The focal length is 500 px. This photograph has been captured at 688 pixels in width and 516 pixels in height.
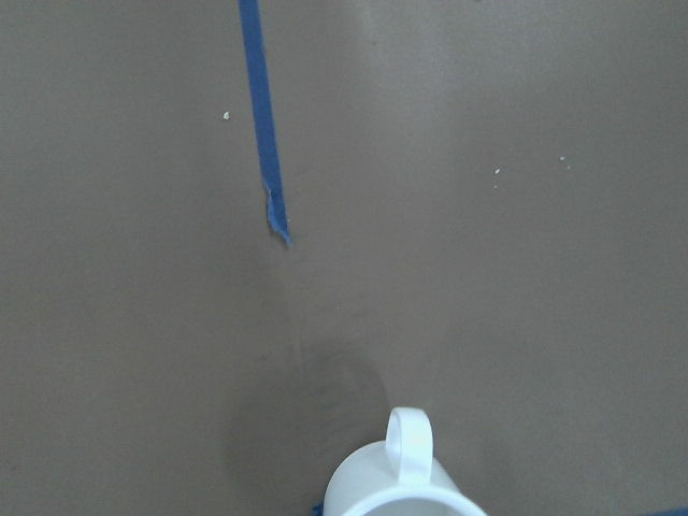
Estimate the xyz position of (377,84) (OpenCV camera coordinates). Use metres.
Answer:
(0.017, -0.092, 0.260)

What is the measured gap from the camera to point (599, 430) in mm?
260

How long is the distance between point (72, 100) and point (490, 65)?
0.708 feet

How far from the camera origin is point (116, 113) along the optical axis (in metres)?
0.253

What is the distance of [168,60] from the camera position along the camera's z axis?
0.255 meters

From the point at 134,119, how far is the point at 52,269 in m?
0.085

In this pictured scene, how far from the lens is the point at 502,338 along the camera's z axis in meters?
0.259

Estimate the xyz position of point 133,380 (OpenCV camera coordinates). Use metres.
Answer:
(-0.105, 0.059, 0.249)

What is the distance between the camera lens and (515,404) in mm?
258

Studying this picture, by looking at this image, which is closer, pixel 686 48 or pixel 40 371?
pixel 40 371

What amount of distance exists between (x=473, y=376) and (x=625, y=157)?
0.142 m

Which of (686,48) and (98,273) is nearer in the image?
(98,273)

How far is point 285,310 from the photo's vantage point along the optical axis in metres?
0.254

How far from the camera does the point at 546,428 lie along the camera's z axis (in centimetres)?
25.9

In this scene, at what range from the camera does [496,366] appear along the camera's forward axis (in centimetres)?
25.9

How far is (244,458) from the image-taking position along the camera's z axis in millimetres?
250

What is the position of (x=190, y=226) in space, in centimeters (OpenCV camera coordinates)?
(-7.8, -1.8, 25.3)

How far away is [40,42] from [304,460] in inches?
9.85

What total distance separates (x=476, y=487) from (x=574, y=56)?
232 mm

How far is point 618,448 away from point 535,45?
8.54 inches
